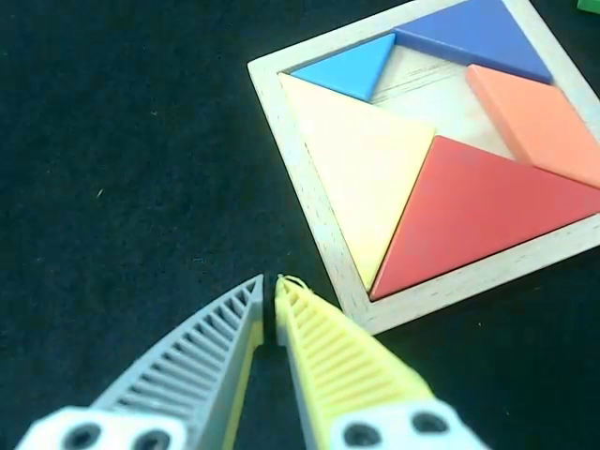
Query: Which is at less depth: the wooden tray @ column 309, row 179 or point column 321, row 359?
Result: Point column 321, row 359 is closest.
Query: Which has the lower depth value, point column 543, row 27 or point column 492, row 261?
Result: Point column 492, row 261 is the nearer one.
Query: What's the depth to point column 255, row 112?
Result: The camera is 181 millimetres from point column 255, row 112.
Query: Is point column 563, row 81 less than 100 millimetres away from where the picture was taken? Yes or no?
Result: no
